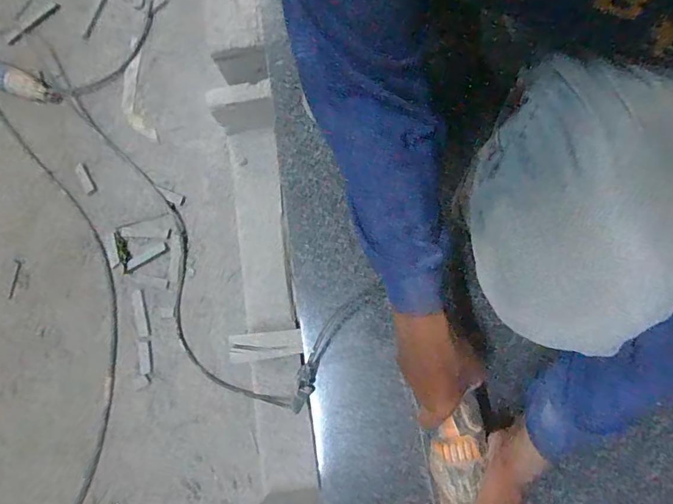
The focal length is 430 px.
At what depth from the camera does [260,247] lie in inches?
31.07

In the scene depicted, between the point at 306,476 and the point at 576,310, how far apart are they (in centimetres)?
61.8

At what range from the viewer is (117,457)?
749 millimetres

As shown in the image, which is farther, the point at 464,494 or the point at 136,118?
the point at 136,118

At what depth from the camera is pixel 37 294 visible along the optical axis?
816 millimetres

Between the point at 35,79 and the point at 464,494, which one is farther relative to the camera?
the point at 35,79

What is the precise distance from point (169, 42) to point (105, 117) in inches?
7.65

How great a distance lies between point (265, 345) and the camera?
66.7 cm

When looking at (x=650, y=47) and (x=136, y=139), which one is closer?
(x=650, y=47)

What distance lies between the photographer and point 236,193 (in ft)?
2.674

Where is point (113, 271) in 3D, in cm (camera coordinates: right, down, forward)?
(-39.5, 3.6, 81.2)

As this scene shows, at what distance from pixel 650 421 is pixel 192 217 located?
2.578 feet

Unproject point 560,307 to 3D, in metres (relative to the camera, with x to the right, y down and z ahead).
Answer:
(0.115, 0.029, 0.212)

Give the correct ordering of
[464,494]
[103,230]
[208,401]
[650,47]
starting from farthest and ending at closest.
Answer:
[103,230]
[208,401]
[464,494]
[650,47]

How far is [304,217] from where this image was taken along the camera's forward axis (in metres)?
0.639

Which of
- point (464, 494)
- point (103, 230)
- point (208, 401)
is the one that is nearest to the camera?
point (464, 494)

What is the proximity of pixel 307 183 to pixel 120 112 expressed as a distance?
46.9 centimetres

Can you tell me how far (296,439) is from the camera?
0.719 metres

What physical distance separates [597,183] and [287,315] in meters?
0.611

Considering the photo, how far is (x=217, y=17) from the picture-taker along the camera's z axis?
743 mm

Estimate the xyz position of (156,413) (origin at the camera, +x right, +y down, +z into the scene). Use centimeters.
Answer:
(-30.0, 27.3, 75.9)

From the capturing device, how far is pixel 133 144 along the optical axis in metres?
0.871

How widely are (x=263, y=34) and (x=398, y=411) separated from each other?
62.3 cm
